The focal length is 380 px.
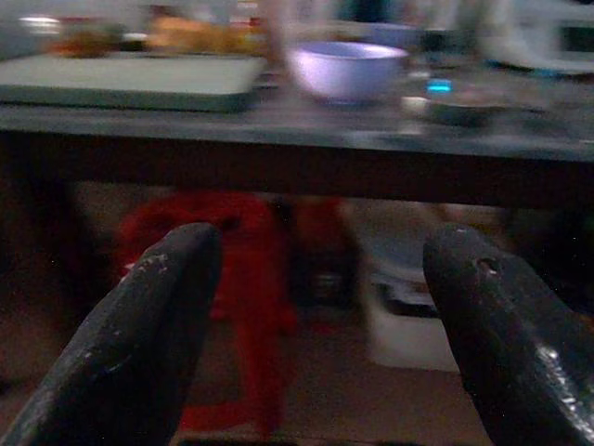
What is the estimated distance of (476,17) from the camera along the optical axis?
87.9cm

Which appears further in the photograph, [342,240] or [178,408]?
[342,240]

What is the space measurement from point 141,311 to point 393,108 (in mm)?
467

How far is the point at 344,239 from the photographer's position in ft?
3.268

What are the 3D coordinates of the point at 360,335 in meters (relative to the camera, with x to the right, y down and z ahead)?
(0.166, 0.312, 1.039)

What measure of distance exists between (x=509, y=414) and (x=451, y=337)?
0.067 feet

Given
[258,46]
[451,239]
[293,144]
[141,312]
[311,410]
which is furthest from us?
[311,410]

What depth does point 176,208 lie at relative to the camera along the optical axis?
0.782 m

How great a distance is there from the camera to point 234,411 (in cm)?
79.4

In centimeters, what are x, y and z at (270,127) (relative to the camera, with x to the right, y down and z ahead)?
(-3.1, -10.0, 40.0)

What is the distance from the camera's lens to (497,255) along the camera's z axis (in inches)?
3.08

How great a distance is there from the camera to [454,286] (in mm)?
84

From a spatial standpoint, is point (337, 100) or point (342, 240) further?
point (342, 240)

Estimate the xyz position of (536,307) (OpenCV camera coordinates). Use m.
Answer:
(0.041, 0.015, 0.065)

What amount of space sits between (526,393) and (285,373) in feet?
3.097

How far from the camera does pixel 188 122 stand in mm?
403

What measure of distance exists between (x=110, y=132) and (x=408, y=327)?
74.4 centimetres

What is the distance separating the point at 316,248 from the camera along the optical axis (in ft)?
3.340

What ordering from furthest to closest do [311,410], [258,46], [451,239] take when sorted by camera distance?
[311,410]
[258,46]
[451,239]

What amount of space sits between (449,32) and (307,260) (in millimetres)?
663

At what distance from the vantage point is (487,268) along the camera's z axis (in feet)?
0.250

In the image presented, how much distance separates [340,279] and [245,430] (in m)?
0.446

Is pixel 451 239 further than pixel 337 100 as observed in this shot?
No
